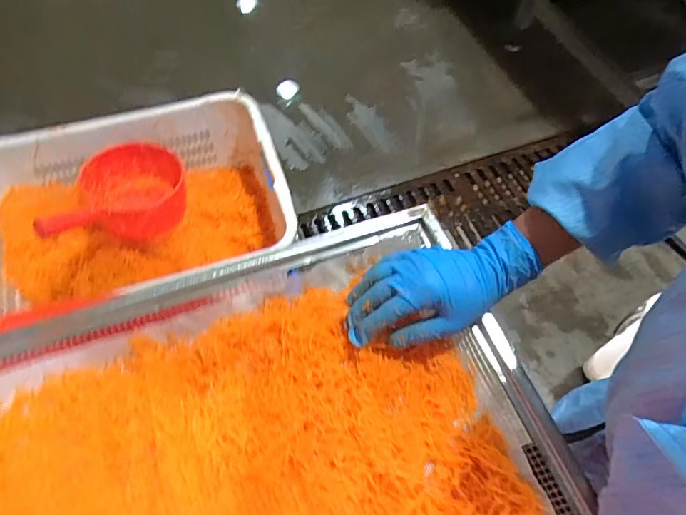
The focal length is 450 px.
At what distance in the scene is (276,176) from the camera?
0.885 metres

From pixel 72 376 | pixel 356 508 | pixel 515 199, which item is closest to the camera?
pixel 356 508

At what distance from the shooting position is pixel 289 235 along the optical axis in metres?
0.830

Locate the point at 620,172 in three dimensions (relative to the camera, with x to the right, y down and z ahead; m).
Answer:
(0.225, -0.069, 0.366)

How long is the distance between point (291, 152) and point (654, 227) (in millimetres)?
1306

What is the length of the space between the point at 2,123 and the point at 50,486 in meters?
1.948

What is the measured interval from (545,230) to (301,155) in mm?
1248

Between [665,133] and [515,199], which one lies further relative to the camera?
[515,199]

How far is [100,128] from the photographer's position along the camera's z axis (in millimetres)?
978

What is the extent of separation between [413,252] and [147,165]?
0.775m

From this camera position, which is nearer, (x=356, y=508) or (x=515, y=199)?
(x=356, y=508)

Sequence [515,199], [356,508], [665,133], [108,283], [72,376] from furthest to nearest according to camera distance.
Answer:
[515,199] > [108,283] > [72,376] > [356,508] > [665,133]

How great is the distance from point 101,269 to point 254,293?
24.10 inches

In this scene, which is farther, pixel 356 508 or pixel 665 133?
pixel 356 508

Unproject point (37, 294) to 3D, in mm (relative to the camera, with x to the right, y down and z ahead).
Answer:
(-635, 78, 941)

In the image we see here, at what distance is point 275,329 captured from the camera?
18.39 inches

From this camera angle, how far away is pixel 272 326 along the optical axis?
0.469 meters

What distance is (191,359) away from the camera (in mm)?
451

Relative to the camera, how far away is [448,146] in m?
1.597

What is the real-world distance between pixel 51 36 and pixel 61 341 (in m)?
1.645

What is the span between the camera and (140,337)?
0.459 meters

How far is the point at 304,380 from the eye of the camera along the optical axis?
44.8 cm

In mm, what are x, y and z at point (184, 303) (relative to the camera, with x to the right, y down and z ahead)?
(-165, 48, 471)
